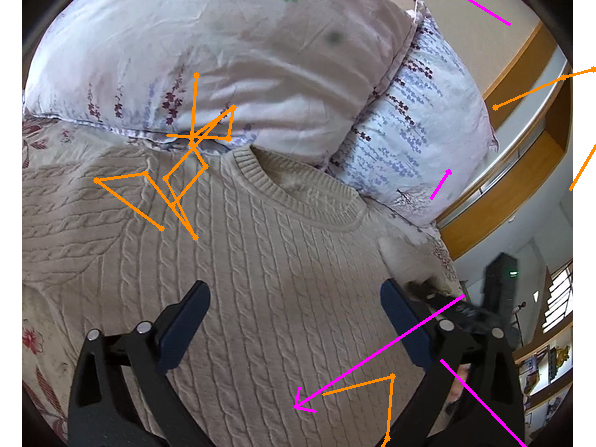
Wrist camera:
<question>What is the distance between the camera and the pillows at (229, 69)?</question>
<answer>5.9 in.</answer>
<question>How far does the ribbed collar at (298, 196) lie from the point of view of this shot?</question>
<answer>10.6 in.</answer>
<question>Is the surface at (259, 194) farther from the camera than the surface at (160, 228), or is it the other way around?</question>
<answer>The surface at (259, 194).</answer>
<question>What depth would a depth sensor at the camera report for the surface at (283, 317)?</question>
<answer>6.3 in.</answer>
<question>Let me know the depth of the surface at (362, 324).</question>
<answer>7.9 in.</answer>
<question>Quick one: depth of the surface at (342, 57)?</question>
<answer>7.2 in.</answer>
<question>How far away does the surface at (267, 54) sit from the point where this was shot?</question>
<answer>5.9 in.</answer>
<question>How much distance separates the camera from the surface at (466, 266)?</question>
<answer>56.7 in.</answer>
